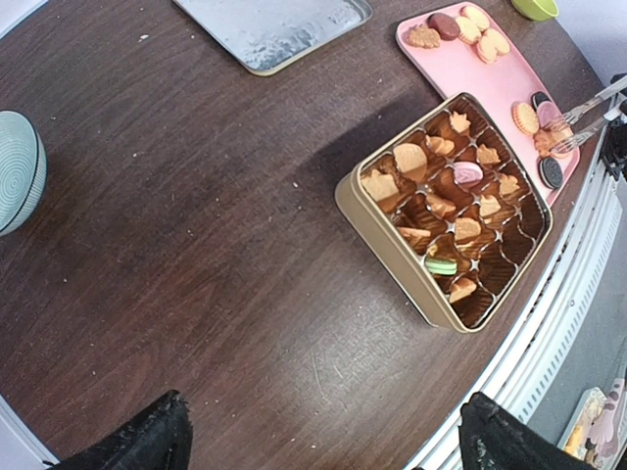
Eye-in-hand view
### Suppose you stand behind the camera facing the same way. Which shoulder, right or left, is the pink rectangular tray @ (452, 66) farther from?
Left.

### If the gripper is at the image centre, which way, left or right, must it move in the image to reach the pink cookie @ (468, 171)?
Right.

### From the camera's view, to sweep the pink cookie @ (468, 171) away from the gripper, do you sweep to the right?
Yes.

### If a pan meant to centre the pink rectangular tray @ (452, 66) went the right way but far too far, which edge of the view would the pink rectangular tray @ (452, 66) drift toward, left or right?
Left.

